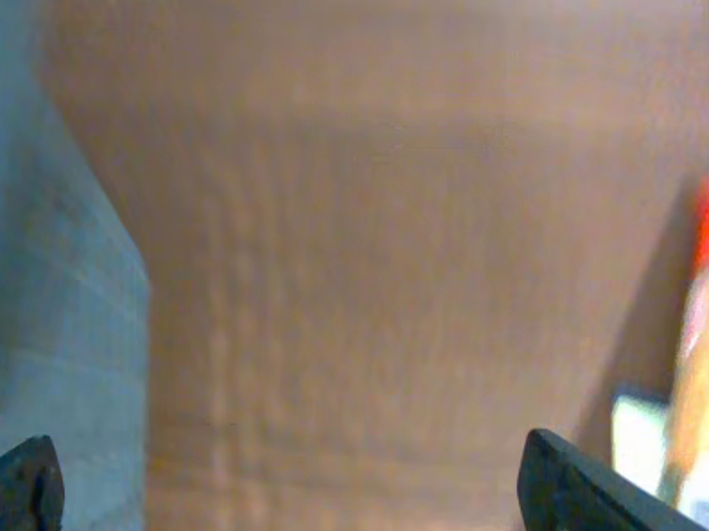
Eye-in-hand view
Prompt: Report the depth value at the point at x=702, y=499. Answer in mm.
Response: The camera is 338 millimetres from the point at x=702, y=499.

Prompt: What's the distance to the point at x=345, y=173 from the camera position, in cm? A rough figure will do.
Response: Estimated at 43 centimetres.

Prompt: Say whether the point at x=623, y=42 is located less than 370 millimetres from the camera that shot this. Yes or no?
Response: No

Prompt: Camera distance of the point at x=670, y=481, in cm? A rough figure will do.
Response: The point at x=670, y=481 sits about 35 centimetres away.

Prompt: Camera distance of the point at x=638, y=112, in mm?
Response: Close to 455 millimetres.

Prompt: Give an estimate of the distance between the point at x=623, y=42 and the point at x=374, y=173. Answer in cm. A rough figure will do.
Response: approx 22 centimetres

